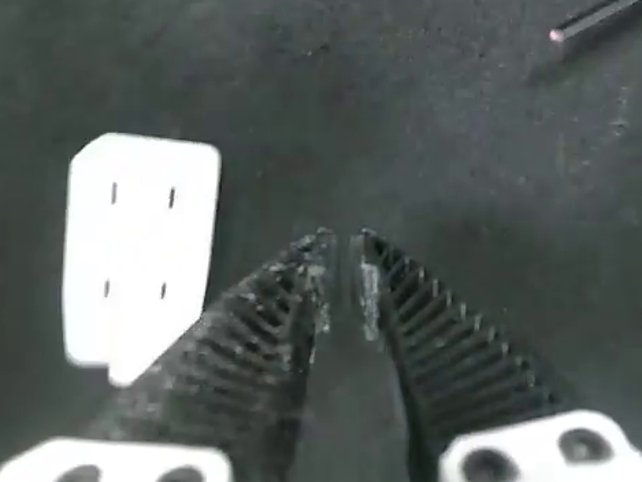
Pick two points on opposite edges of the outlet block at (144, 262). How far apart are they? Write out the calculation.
Real size: about 3.5 cm
Edges: (63, 253), (208, 270)
Apparent size = sqrt((208 - 63)^2 + (270 - 253)^2) = 146 px
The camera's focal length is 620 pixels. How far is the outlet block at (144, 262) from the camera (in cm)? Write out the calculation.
Distance from the camera = focal length * real size / apparent size = 620 * 3.5 / 146 = 14.9 cm
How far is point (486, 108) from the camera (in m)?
0.162
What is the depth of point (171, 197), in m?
0.155
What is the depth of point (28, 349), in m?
0.160
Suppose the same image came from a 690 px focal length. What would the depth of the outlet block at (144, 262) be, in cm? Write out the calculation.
Distance from the camera = focal length * real size / apparent size = 690 * 3.5 / 146 = 16.5 cm
